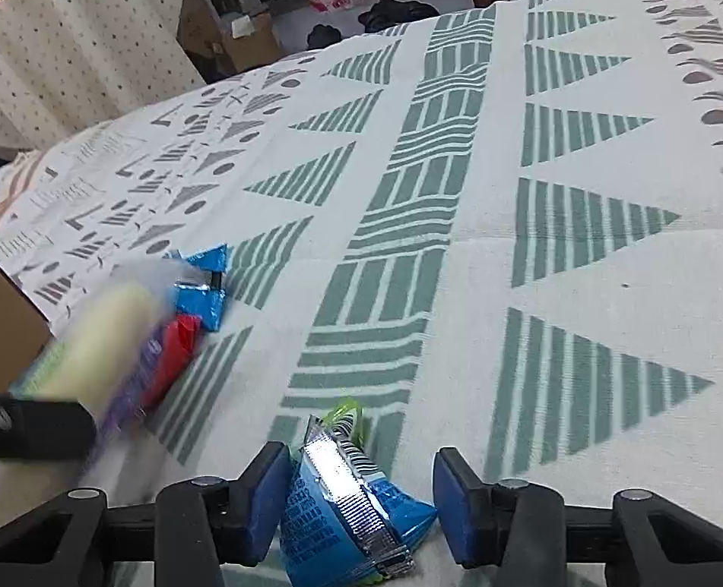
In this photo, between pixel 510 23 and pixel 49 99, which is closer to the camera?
pixel 510 23

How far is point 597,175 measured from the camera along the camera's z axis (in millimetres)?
234

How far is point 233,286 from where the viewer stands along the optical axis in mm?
274

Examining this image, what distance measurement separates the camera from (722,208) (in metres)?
0.192

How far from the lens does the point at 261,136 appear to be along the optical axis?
41.1 cm

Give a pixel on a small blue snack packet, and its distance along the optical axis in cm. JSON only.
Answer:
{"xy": [347, 520], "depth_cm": 12.2}

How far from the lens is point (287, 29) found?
227.3 centimetres

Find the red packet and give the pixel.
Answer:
(175, 353)

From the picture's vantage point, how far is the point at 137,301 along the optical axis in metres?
0.181

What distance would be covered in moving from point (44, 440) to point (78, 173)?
1.726ft

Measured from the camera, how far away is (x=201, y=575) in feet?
0.207

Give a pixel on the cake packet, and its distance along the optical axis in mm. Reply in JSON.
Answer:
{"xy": [103, 345], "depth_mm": 164}

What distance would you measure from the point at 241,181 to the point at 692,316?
28.7 cm

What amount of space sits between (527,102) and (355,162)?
0.106 m

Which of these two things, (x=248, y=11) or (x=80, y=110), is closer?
(x=80, y=110)

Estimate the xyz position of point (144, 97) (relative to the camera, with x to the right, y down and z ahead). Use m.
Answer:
(-0.348, -0.319, 0.831)

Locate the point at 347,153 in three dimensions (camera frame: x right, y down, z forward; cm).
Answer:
(-0.9, -8.7, 34.2)

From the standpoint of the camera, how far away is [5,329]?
0.234 meters

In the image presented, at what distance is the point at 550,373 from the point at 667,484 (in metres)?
0.054

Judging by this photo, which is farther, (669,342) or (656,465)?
(669,342)
